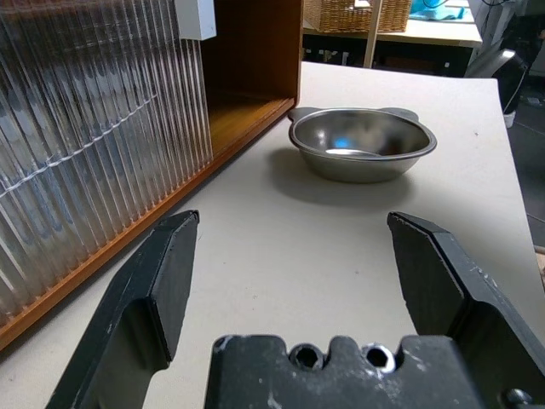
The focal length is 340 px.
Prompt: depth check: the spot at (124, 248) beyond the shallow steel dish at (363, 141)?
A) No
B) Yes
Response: A)

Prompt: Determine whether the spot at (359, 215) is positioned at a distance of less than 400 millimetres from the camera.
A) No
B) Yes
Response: B)

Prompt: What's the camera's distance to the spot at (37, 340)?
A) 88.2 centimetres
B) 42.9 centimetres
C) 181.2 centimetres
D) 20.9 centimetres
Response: D)

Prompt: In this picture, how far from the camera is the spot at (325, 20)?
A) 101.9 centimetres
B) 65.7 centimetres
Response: A)

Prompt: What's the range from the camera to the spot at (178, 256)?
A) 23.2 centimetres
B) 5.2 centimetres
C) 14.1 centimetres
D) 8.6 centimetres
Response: D)

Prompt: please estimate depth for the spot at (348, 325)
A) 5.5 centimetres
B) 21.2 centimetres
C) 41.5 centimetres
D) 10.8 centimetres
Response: B)

